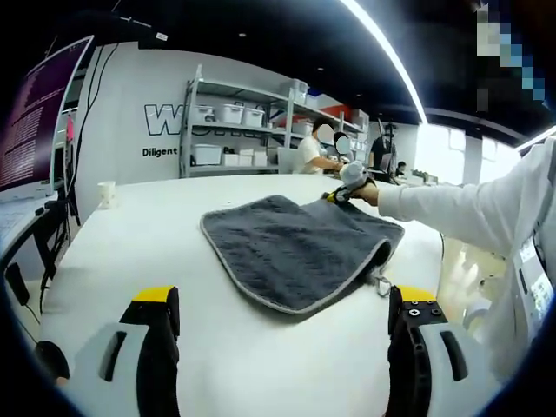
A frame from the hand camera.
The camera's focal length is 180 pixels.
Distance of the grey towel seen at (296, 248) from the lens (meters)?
about 0.321 m
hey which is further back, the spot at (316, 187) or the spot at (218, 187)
the spot at (316, 187)
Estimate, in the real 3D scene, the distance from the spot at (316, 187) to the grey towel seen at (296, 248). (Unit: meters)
about 0.738 m
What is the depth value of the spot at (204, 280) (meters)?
about 0.224 m
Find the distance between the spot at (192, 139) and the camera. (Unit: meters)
about 2.380 m
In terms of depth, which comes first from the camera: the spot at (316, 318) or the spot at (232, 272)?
the spot at (316, 318)
